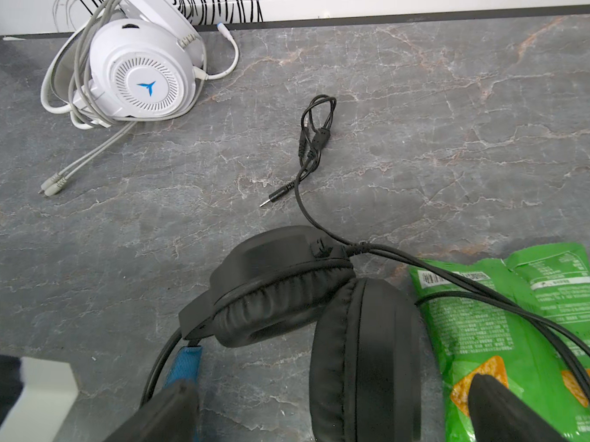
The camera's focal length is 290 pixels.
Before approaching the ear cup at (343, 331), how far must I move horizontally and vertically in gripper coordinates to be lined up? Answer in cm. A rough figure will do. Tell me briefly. You'd move 1 cm right and 3 cm down.
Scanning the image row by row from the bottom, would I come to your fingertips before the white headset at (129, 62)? Yes.
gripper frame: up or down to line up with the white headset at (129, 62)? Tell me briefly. Move the gripper up.
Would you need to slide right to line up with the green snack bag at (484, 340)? yes
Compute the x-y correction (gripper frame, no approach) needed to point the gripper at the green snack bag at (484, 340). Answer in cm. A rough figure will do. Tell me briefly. The gripper should go 10 cm right and 6 cm down.
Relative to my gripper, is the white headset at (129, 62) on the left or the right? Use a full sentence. With the gripper as reference, the white headset at (129, 62) sits to the left.
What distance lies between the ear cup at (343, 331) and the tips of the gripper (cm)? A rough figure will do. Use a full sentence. The gap from the gripper tips to the ear cup at (343, 331) is around 6 cm.
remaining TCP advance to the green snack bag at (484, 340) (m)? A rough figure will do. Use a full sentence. The forward offset of the green snack bag at (484, 340) from the gripper's fingertips along the approach axis is 0.07 m.
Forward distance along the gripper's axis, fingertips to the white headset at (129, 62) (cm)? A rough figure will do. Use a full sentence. To be level with the white headset at (129, 62), the gripper must still advance 28 cm.
